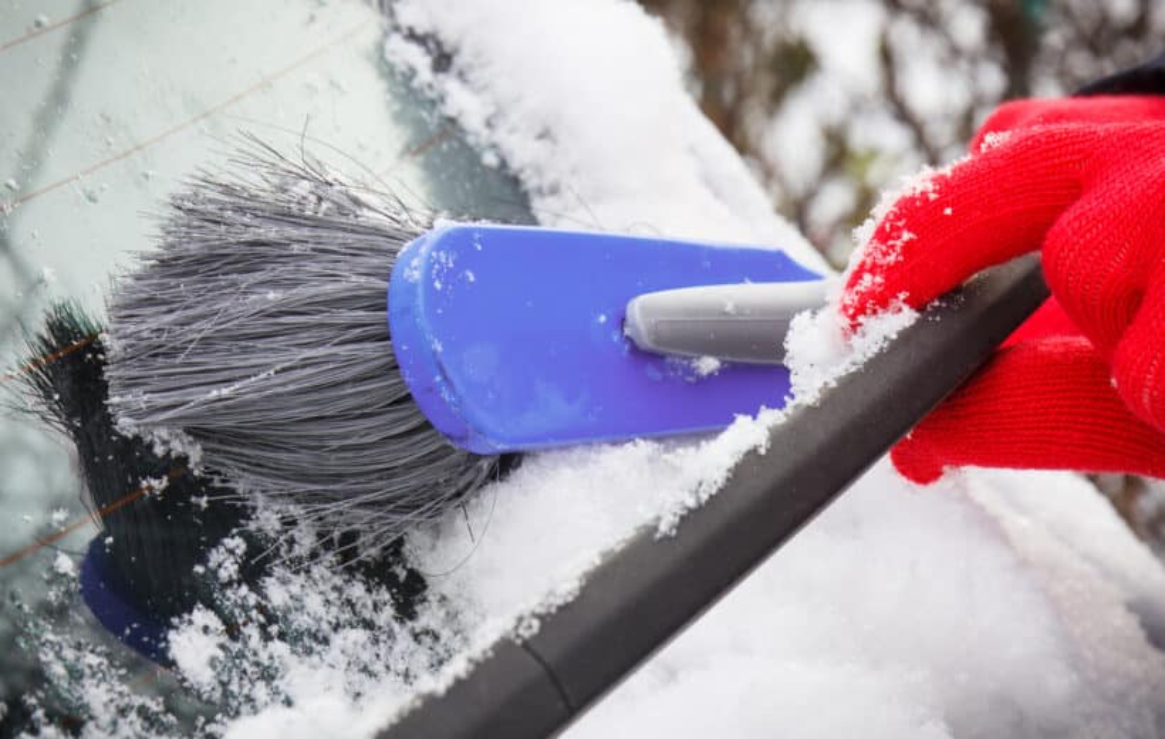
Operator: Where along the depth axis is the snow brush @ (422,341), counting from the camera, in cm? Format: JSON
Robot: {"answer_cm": 38.5}
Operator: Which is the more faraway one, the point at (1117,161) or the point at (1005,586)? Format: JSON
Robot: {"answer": "point at (1005,586)"}
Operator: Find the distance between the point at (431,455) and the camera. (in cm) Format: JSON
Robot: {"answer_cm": 41.4}
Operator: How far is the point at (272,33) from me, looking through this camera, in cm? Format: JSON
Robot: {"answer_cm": 45.3}
